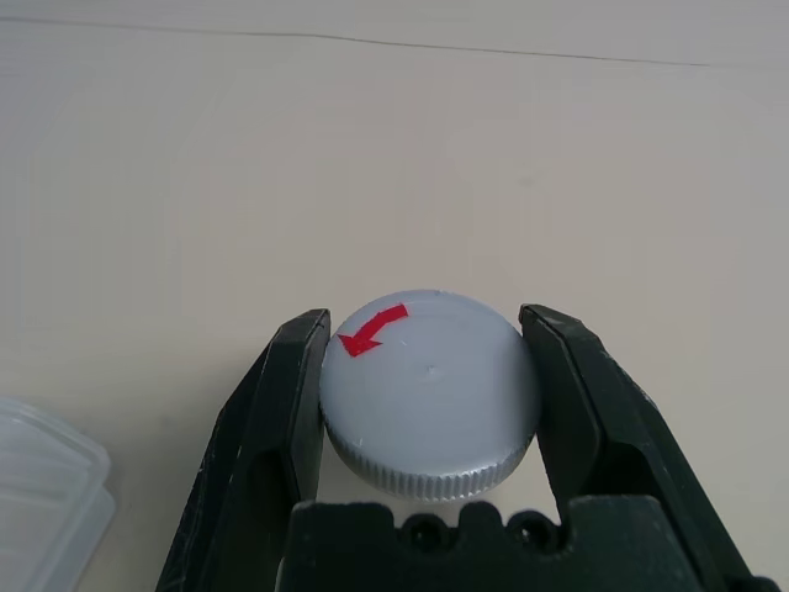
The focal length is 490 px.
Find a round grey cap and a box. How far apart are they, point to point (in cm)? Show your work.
Round grey cap: at (429, 389), depth ≈ 10.6 cm
Box: at (43, 493), depth ≈ 14.6 cm
Gap across the image ≈ 12.0 cm
Depth gap = 14.6 - 10.6 = 4.0 cm
Straight-line distance = √(gap across the image² + depth gap²) = √(12.0² + 4.0²) = 12.6 cm
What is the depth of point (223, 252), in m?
0.21
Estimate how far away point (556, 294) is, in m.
0.19
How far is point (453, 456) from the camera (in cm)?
9.7
